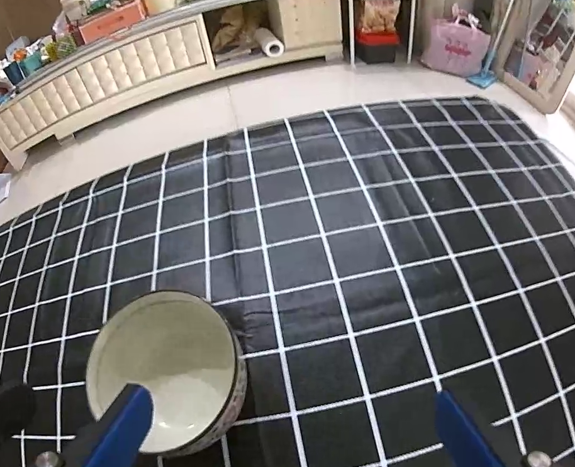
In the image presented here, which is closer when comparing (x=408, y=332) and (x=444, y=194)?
(x=408, y=332)

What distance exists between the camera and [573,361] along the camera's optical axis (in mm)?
188

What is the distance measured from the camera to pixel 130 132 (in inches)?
50.53

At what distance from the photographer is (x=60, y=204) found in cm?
37.6

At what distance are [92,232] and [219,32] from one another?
4.566 ft

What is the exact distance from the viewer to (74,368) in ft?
0.77

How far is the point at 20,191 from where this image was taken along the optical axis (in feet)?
3.99

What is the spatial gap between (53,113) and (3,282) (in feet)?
4.34

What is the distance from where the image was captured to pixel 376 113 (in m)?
0.40

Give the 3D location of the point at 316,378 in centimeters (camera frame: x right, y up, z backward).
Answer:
(2.0, -9.7, -21.5)

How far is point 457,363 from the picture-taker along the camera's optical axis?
8.16 inches

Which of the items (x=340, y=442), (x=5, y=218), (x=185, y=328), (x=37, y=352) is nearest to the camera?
(x=340, y=442)

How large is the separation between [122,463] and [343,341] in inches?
7.08

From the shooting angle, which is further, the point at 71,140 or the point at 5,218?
the point at 71,140

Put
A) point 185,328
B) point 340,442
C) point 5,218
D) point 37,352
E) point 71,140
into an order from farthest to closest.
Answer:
point 71,140 > point 5,218 > point 37,352 > point 185,328 > point 340,442

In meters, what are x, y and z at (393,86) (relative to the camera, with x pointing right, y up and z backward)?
(0.431, 0.628, -1.284)

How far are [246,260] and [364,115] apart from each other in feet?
0.80

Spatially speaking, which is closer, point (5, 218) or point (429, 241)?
point (429, 241)

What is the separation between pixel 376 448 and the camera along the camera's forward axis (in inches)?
7.08

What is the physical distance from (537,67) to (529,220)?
5.680 feet

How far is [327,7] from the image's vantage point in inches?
49.00

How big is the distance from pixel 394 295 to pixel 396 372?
0.06 meters

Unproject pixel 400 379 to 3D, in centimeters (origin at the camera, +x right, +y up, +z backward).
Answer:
(7.7, -9.7, -20.7)
